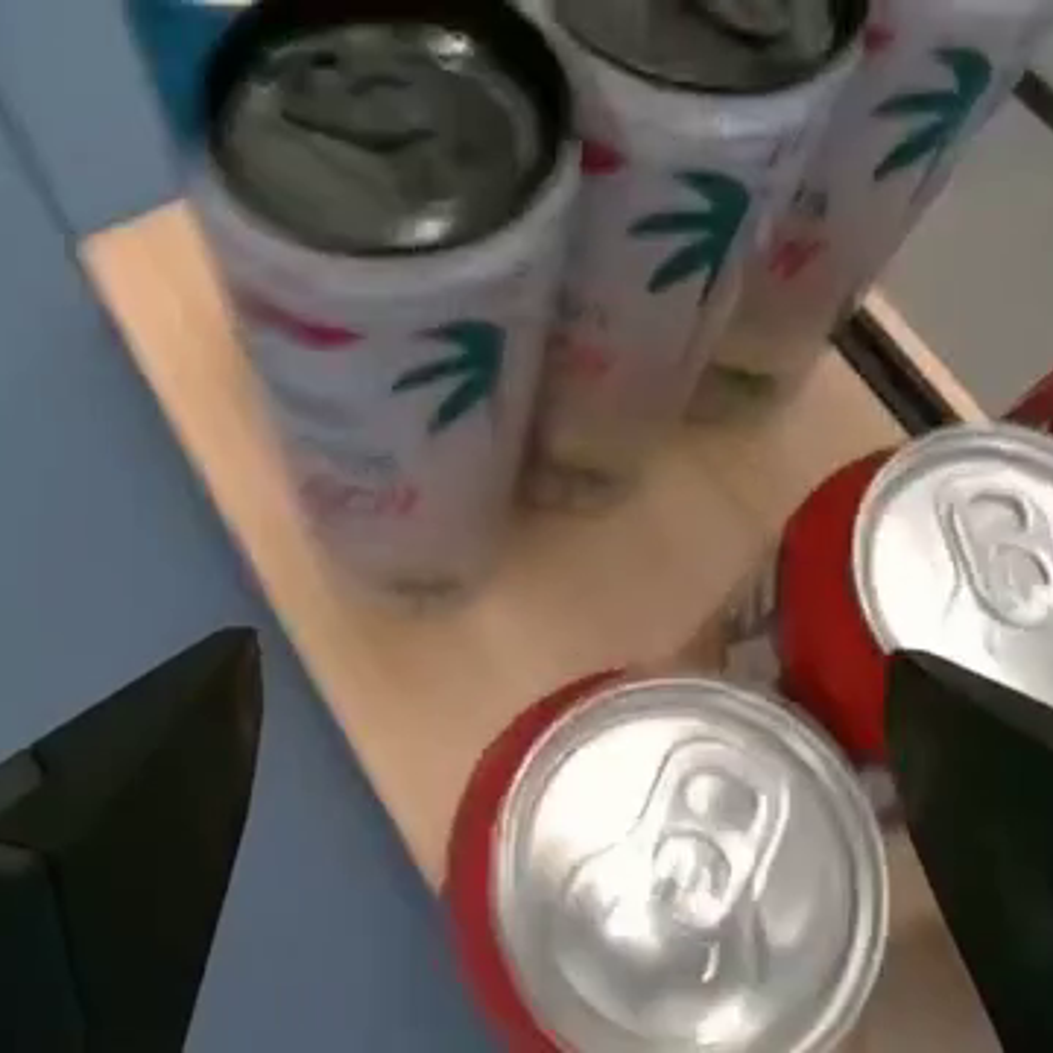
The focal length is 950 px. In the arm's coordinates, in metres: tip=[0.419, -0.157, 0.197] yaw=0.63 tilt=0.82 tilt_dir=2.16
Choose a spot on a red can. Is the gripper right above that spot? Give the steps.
Red can: at (677, 861)
Going straight down, the gripper lands at: (562, 751)
Offset right in the image ≈ 0.017 m
Offset up in the image ≈ -0.015 m
Image right, in the arm's axes = (cos(yaw), sin(yaw)) = (cos(0.63), sin(0.63)) = (0.808, 0.589)
Image up, in the arm's axes = (-sin(yaw), cos(yaw)) = (-0.589, 0.808)
Move = offset right × image right + offset up × image up = 0.017 × (0.808, 0.589) + (-0.015) × (-0.589, 0.808) = (0.023, -0.002) m
Target = tip + move = (0.419, -0.157) + (0.023, -0.002) = (0.442, -0.159) m
Length of the move = √(0.023² + (-0.002)²) = 0.023 m
Lined up (within 0.02 m)? 0.023 ≥ 0.02, so no
